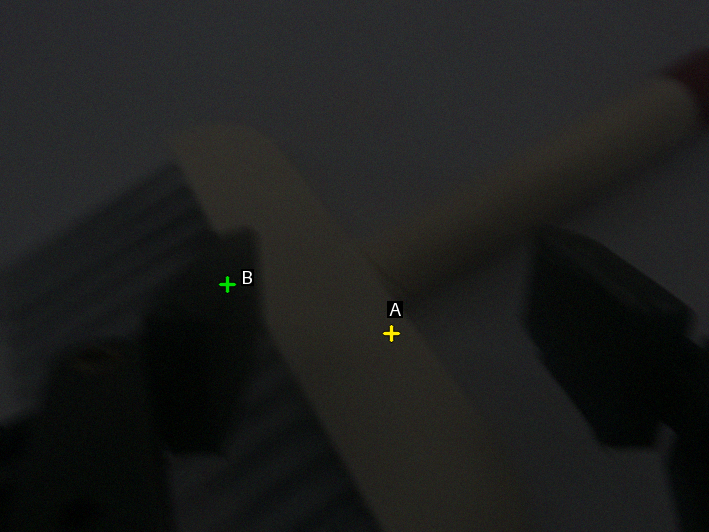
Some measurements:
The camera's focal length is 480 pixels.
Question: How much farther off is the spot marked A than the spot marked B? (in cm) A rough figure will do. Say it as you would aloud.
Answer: Three centimetres.

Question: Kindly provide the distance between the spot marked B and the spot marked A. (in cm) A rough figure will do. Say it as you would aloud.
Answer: Four centimetres.

